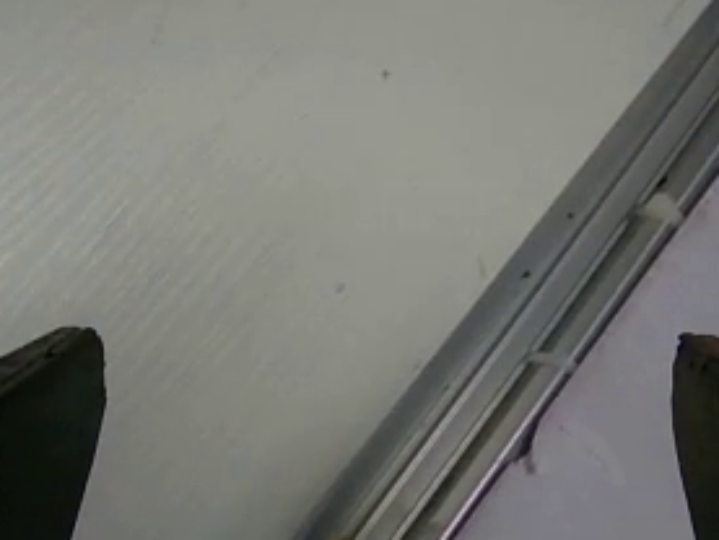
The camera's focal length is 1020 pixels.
**Question:** I'd like the distance from the camera to the point at column 40, row 16.
**Answer:** About 9.4 in

**Question:** dist the point at column 40, row 16 to the point at column 40, row 398?
**Answer:** About 5.4 in

**Question:** Camera distance of the point at column 9, row 375?
**Answer:** About 4.9 in

**Question:** Please determine whether the point at column 40, row 398 is closer to the camera than the point at column 367, row 71.
**Answer:** Yes

**Question:** How far off is the point at column 354, row 250 from whoever took this picture?
**Answer:** About 11.1 in

**Question:** how far apart the point at column 9, row 375 and the point at column 419, row 310
**Answer:** About 7.0 in

**Question:** What's the camera depth reading for the point at column 419, row 310?
**Answer:** About 11.5 in

